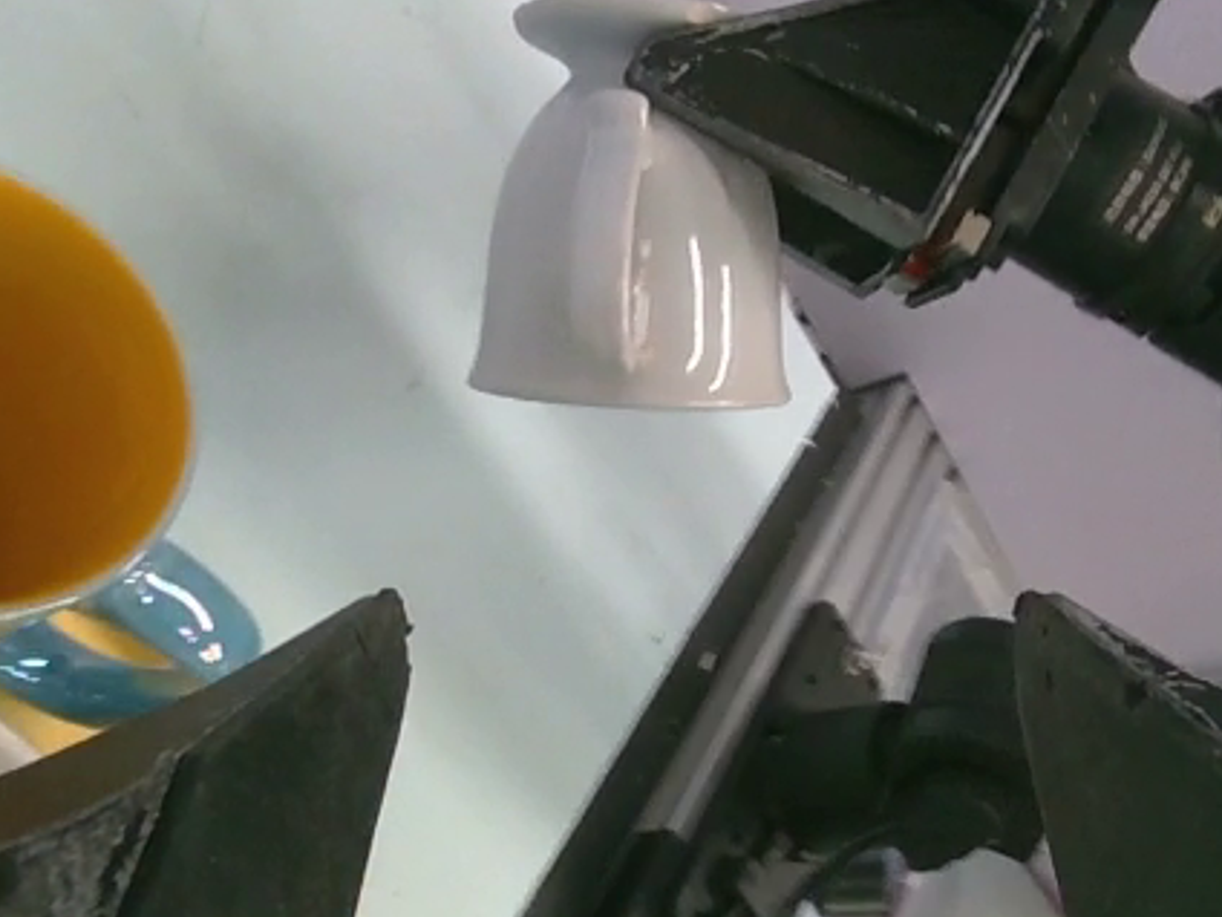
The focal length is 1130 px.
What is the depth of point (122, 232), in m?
0.340
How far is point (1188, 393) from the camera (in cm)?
67.9
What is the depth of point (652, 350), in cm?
25.6
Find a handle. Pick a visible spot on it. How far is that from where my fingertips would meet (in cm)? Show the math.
Where the fingertips would meet: at (705, 612), depth ≈ 14.9 cm
Handle: at (609, 304), depth ≈ 24.9 cm
Forward = object depth − fingertip depth = 24.9 − 14.9 = 10.0 cm
Right of the fingertips ≈ -2.2 cm
Down from the fingertips ≈ -5.6 cm
Total distance = √(forward² + right² + down²) = √(10.0² + (-2.2)² + (-5.6)²) = 11.7 cm
